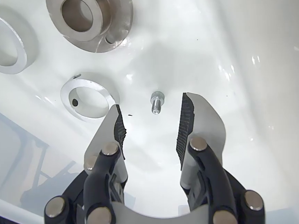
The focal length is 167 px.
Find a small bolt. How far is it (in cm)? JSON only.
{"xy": [156, 102], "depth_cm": 14.8}
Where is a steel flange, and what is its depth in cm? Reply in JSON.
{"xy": [89, 12], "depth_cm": 9.7}
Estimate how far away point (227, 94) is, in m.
0.150
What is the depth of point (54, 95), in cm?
16.5
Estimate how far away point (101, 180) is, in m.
0.072
